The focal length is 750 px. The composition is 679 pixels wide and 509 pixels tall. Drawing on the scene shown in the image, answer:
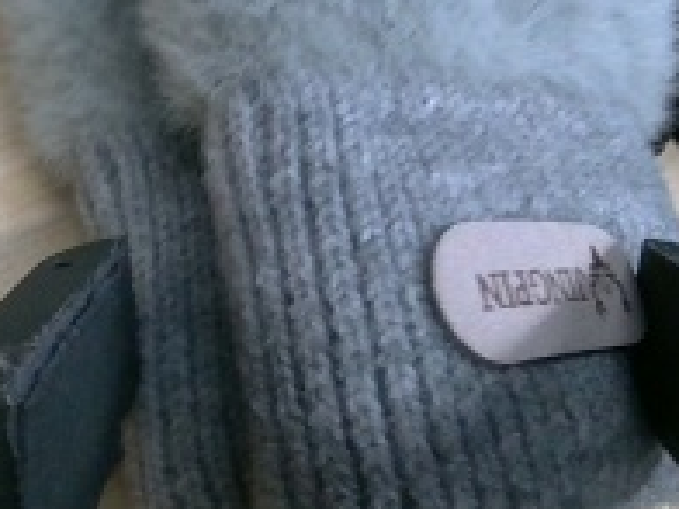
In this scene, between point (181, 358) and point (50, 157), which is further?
point (50, 157)

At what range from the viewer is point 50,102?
11.8cm

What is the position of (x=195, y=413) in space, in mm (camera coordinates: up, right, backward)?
(-20, -19, -97)

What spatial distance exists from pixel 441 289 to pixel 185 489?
0.144 feet

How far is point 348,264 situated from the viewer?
3.79 inches

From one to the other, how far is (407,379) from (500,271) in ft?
0.066

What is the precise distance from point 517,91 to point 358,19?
0.089 ft

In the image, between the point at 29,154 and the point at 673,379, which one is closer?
the point at 673,379

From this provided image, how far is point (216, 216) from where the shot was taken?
0.102 m

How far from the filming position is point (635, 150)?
11.4 cm

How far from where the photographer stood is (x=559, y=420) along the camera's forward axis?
0.099 meters

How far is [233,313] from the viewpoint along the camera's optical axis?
9.9 cm

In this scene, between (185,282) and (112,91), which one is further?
(112,91)

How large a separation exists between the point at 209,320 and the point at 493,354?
3.6 cm

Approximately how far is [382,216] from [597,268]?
2.7cm

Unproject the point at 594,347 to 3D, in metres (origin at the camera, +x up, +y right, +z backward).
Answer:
(-0.011, 0.030, -0.089)

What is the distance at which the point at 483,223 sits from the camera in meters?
0.104

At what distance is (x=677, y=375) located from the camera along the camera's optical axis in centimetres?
8.7

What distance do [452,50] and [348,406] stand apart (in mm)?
55

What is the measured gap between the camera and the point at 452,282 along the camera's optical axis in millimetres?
98

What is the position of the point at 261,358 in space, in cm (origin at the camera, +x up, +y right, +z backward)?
(-1.3, -1.0, -9.5)
